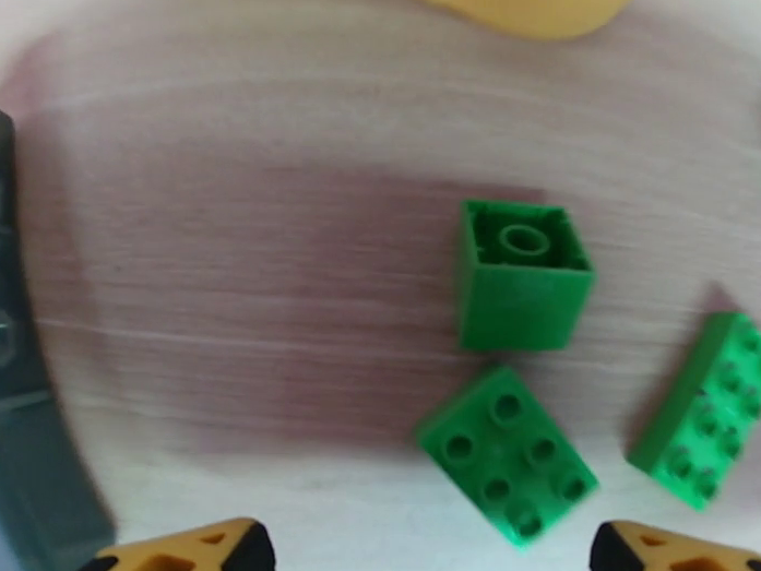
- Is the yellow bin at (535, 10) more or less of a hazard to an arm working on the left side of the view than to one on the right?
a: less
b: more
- a: less
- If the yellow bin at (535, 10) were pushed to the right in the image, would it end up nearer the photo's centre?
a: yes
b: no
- b: no
